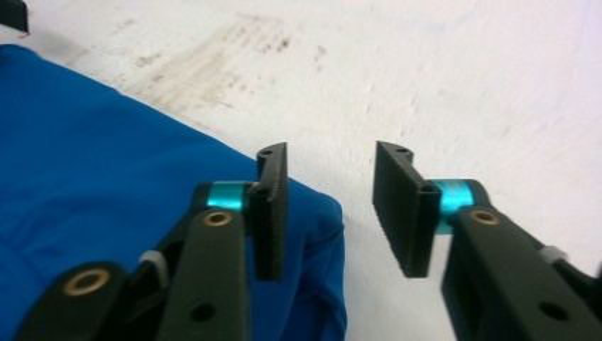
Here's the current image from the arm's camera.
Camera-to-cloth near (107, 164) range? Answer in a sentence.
Seen from the camera, the cloth near (107, 164) lies at a depth of 7 in.

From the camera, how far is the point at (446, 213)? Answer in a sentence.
The depth of the point at (446, 213) is 3 in.

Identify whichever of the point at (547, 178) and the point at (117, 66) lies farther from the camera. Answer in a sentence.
Checking the point at (547, 178) against the point at (117, 66), the farther from the camera turns out to be the point at (117, 66).

